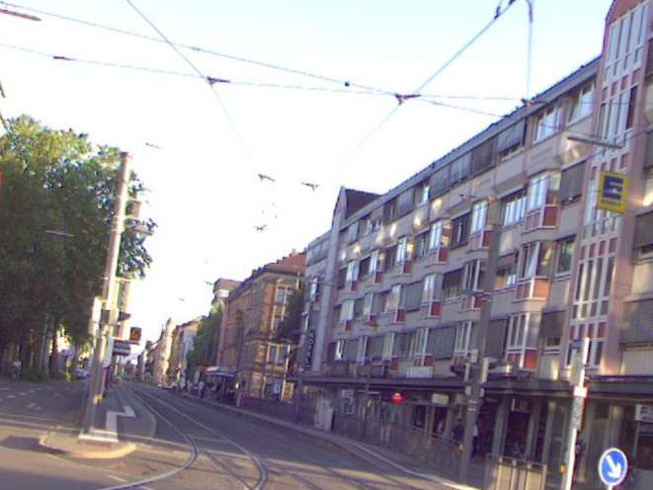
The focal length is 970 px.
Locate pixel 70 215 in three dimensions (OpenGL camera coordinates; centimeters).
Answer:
(-2076, 220, -7887)

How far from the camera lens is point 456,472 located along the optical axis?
2768cm

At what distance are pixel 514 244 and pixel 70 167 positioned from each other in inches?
1599

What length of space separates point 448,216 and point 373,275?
45.5 ft

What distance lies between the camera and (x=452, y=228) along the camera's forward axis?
184 feet

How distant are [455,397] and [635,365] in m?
14.7

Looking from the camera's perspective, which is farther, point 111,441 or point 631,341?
point 631,341

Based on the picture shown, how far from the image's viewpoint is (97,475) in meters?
14.1

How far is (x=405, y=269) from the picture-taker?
63.2 meters

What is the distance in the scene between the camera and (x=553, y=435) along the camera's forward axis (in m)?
39.7

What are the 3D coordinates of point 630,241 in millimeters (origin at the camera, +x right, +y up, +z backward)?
(10790, 6, -36097)

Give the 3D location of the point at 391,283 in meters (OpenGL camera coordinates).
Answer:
(4.34, -2.61, -66.92)

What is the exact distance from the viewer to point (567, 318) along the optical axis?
3889cm

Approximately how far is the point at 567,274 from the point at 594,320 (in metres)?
4.67

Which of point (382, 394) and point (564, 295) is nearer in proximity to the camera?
point (564, 295)

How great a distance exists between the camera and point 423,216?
60.8 meters

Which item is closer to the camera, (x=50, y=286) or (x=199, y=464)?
(x=199, y=464)

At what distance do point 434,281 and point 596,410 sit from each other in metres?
20.7

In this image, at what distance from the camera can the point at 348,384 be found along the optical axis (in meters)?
69.8

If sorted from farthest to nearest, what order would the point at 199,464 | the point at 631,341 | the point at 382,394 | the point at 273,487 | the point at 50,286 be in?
the point at 50,286, the point at 382,394, the point at 631,341, the point at 199,464, the point at 273,487

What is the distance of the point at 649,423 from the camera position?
116 feet

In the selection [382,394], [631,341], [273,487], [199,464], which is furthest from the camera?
[382,394]

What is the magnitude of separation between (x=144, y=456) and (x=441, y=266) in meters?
39.4
